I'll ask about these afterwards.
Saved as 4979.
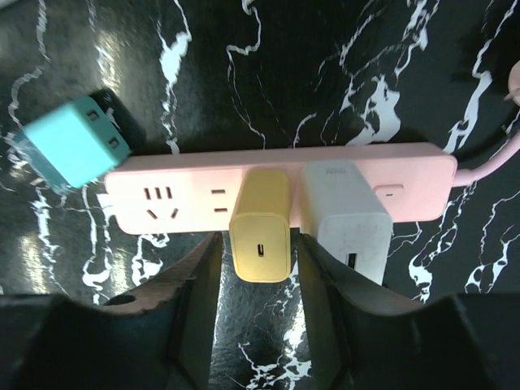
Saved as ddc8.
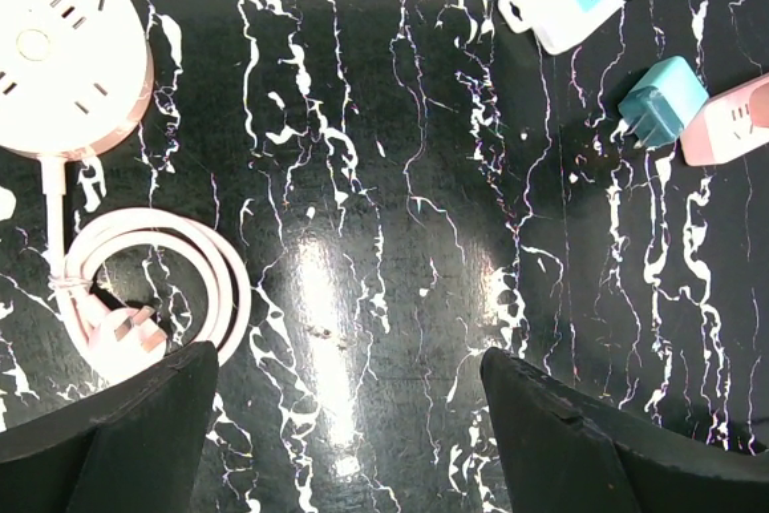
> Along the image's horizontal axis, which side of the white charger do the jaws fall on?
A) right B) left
A
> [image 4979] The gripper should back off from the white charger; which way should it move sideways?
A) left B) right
A
